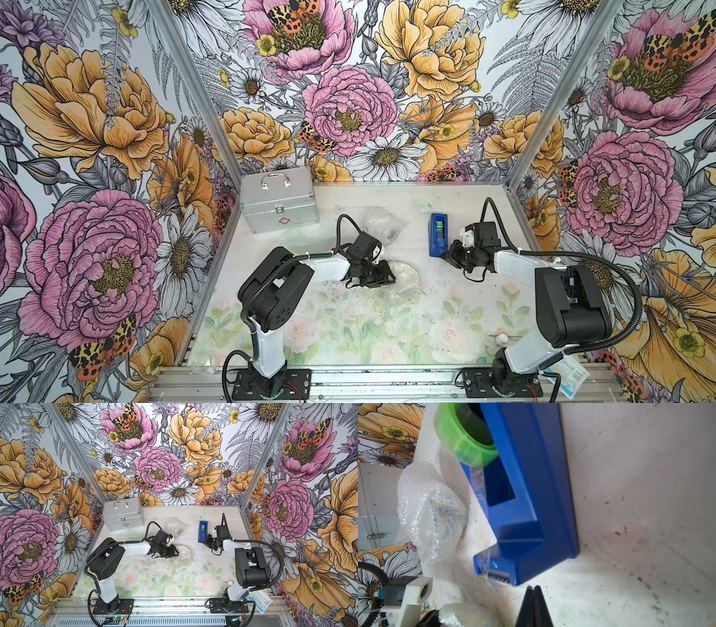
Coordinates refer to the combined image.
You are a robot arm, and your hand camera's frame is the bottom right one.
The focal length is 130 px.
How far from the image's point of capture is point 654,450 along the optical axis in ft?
0.237

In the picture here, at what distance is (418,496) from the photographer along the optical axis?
172 millimetres

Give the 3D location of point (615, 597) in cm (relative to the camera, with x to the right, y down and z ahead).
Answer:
(6.3, 5.7, 9.6)

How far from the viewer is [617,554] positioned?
9.2 centimetres

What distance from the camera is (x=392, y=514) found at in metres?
0.350

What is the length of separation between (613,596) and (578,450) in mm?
109

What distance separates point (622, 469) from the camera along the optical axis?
8.3 centimetres

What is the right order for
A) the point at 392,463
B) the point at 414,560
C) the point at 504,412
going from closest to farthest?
the point at 504,412
the point at 392,463
the point at 414,560

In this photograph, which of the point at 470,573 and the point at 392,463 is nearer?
the point at 470,573

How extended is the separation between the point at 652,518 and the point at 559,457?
7.1 cm

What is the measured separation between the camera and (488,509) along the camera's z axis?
0.313 feet

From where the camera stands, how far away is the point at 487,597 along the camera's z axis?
233 mm

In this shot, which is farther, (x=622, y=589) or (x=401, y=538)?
(x=401, y=538)

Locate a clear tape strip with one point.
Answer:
(480, 489)

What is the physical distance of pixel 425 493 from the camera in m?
0.170

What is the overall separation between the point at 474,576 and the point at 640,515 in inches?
11.13

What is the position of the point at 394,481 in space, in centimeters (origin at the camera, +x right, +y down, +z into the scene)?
(-41.9, -10.3, 37.5)

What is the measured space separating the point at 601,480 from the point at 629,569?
2.44 inches
